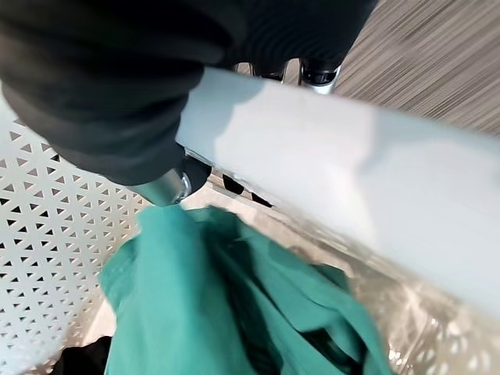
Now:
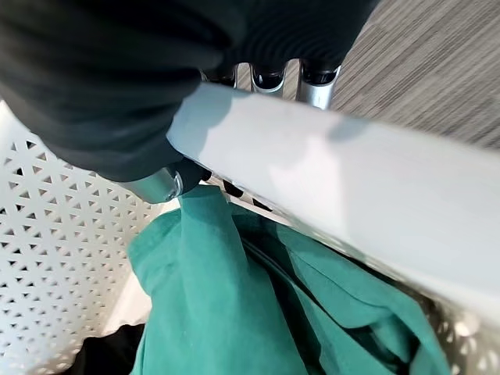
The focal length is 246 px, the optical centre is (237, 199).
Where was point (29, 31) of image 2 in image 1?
on the gripper
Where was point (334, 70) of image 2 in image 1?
on the gripper
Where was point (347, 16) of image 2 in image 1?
on the gripper
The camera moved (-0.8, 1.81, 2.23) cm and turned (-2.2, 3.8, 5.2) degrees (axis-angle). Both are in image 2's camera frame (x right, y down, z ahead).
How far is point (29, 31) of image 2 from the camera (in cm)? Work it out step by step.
Same point in image 1: it moves with the camera, so can't triangulate
Depth by eye ≈ 3.9 cm
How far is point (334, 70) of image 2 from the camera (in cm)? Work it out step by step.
Same point in image 1: it moves with the camera, so can't triangulate
Depth by eye ≈ 9.8 cm
